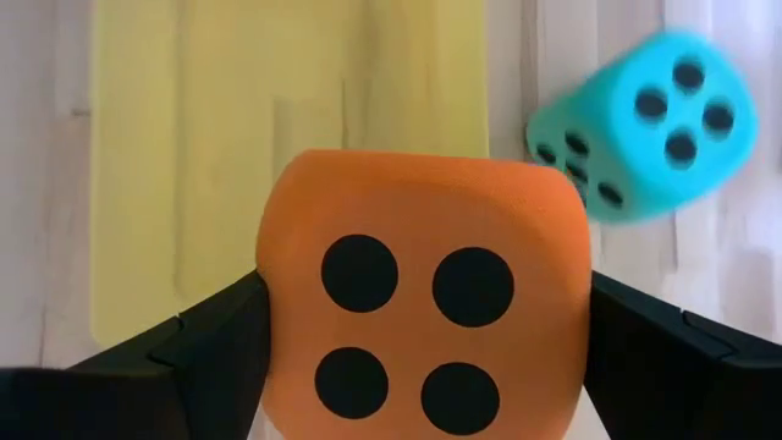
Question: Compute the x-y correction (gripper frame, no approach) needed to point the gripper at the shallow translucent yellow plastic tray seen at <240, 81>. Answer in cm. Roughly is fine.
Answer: It's 10 cm to the left and 5 cm up in the gripper's frame.

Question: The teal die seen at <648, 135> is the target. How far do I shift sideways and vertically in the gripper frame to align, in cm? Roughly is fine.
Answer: The sideways and vertical offset from the gripper's axis to the teal die seen at <648, 135> is 12 cm to the right and 3 cm up.

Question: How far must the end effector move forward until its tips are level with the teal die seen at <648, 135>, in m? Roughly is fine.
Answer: Still 0.10 m.

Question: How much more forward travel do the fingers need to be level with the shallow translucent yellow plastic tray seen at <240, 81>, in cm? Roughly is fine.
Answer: Estimated 17 cm.

